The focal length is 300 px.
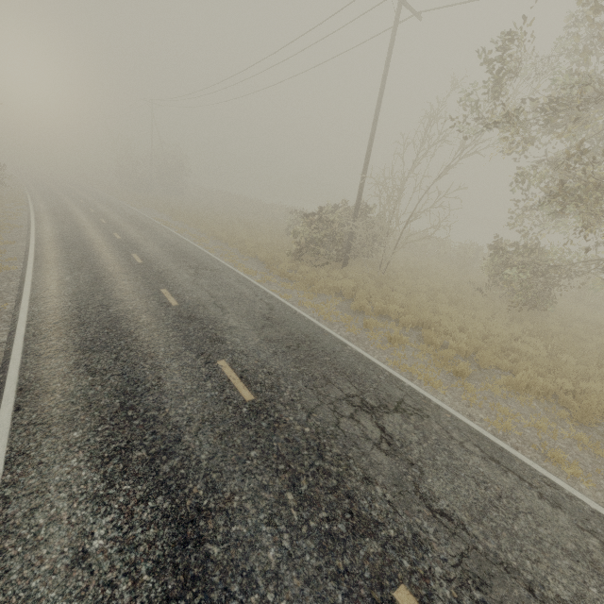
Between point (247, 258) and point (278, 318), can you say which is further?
point (247, 258)

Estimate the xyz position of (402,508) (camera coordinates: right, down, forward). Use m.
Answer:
(1.39, 2.86, 4.18)

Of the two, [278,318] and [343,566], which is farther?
[278,318]

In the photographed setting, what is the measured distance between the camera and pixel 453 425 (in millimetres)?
5984

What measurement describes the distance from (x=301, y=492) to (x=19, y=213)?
88.1ft

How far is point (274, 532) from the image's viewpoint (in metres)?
3.71

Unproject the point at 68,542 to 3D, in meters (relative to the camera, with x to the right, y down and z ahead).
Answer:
(-2.66, 2.74, 3.44)

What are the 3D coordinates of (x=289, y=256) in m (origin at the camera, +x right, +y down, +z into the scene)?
(-0.70, -2.52, 16.66)

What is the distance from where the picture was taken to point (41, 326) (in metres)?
7.63

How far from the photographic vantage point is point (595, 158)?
22.5ft

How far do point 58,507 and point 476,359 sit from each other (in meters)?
9.88

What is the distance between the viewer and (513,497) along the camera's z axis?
4.59 meters

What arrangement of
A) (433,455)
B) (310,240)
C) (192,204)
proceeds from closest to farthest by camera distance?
(433,455) < (310,240) < (192,204)

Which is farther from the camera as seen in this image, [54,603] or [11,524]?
[11,524]

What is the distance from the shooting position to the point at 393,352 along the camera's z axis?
881cm

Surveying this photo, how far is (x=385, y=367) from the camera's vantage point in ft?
25.3

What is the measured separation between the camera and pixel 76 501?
385cm

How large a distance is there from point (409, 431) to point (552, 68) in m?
12.8

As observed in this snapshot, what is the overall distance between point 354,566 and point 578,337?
1209 centimetres

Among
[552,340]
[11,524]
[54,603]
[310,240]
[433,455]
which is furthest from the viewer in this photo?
[310,240]
